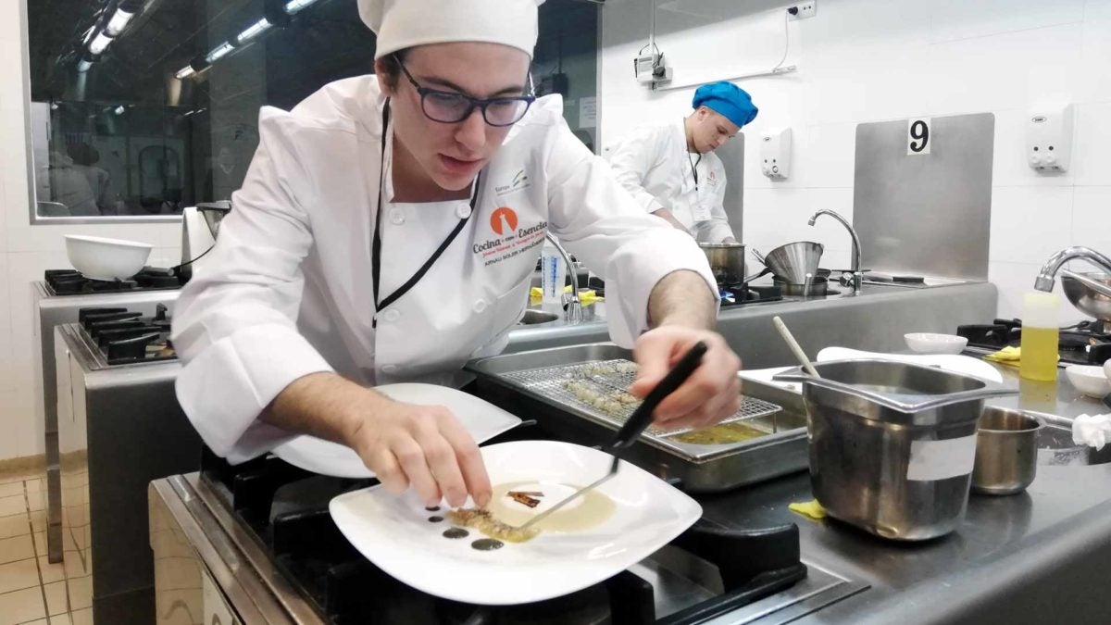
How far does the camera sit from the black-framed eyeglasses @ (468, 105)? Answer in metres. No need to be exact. 1.11 metres
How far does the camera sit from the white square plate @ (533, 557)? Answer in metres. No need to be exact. 0.85 metres
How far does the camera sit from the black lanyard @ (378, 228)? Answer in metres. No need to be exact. 1.28 metres
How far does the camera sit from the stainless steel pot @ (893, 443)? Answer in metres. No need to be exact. 0.89 metres
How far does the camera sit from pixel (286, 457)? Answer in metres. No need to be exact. 1.04 metres
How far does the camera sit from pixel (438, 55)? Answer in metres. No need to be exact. 1.11 metres
